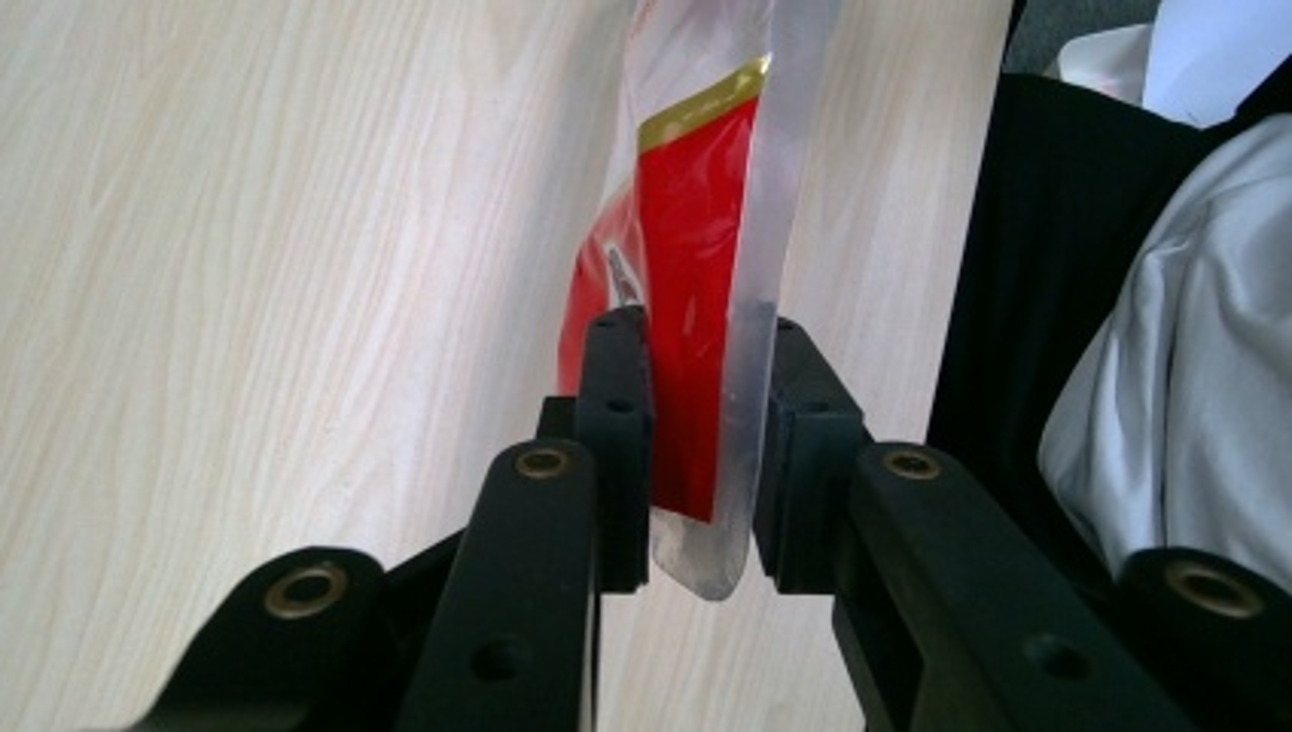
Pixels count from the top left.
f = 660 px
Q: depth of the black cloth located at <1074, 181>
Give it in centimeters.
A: 40.0
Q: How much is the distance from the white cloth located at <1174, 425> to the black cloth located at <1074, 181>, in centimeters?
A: 17.2
